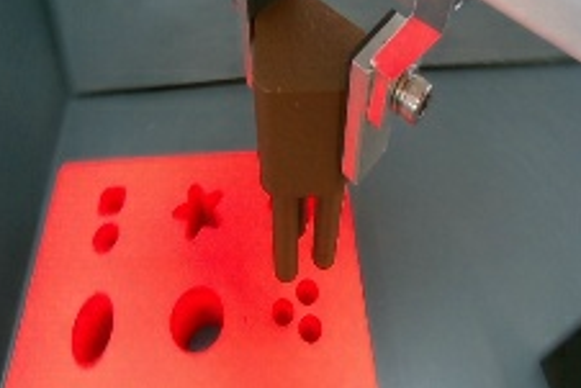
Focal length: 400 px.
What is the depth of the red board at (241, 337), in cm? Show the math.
Real size ≈ 22.6 cm
Edge pixels: (19, 337), (368, 337)
Size in the image = 368 - 19 = 349 px
Distance = focal length · real size / size in the image = 400 · 22.6 / 349 = 25.9 cm
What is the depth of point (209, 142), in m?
0.40
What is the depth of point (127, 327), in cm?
26.1
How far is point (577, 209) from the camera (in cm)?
37.0
